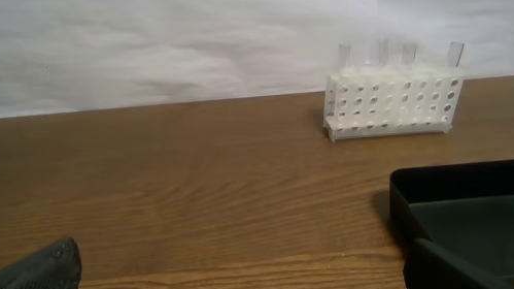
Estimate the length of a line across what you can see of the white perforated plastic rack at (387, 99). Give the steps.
Actual size ≈ 18.0 cm
Opposite edges: (325, 96), (460, 86)
Size in the image = √((460 − 325)² + (96 − 86)²) = 135 px
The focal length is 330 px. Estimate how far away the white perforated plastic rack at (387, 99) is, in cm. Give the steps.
Depth = focal length × actual size / size in the image = 330 × 18.0 / 135 = 44.0 cm
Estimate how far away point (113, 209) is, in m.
0.385
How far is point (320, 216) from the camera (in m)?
0.356
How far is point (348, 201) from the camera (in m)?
0.374
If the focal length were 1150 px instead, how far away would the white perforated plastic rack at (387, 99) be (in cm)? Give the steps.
Depth = focal length × actual size / size in the image = 1150 × 18.0 / 135 = 153.3 cm
